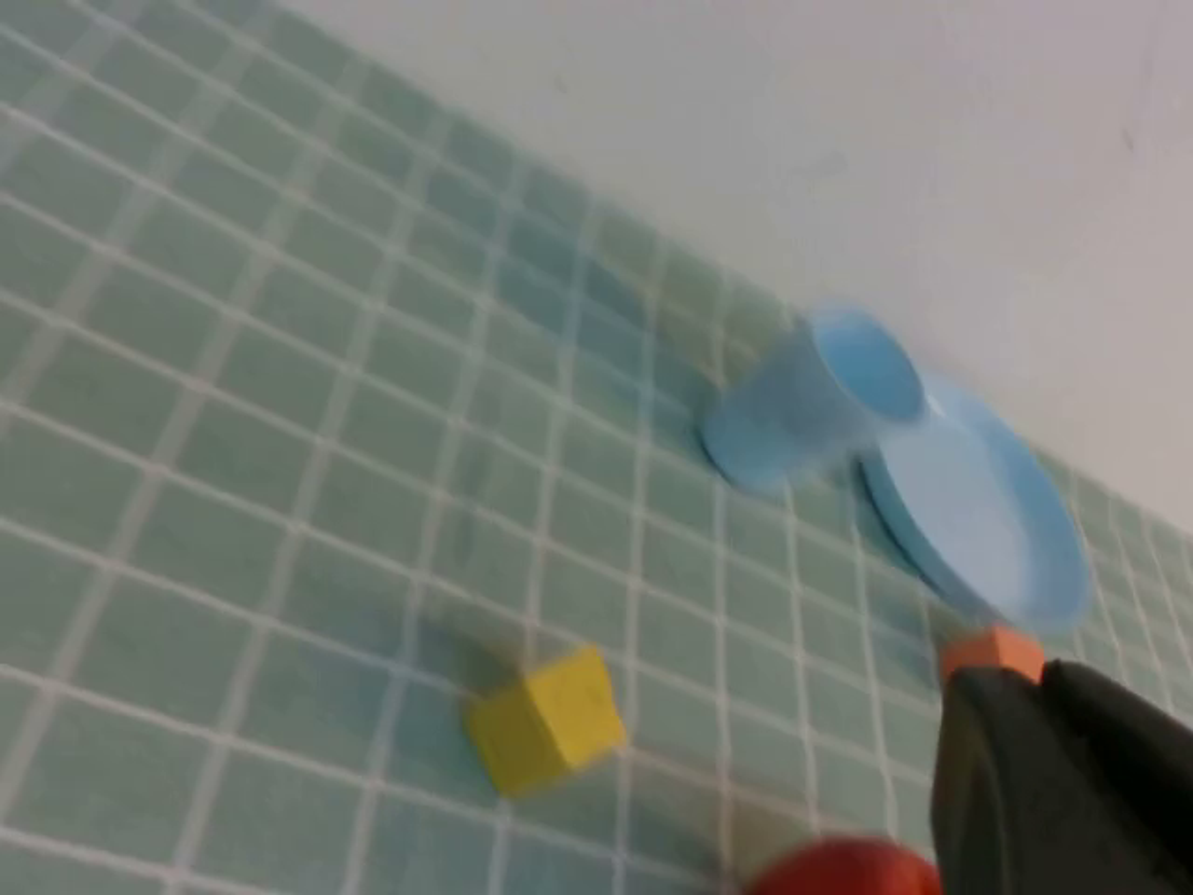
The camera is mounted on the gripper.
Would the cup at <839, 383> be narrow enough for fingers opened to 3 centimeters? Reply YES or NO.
NO
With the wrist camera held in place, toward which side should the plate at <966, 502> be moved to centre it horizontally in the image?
left
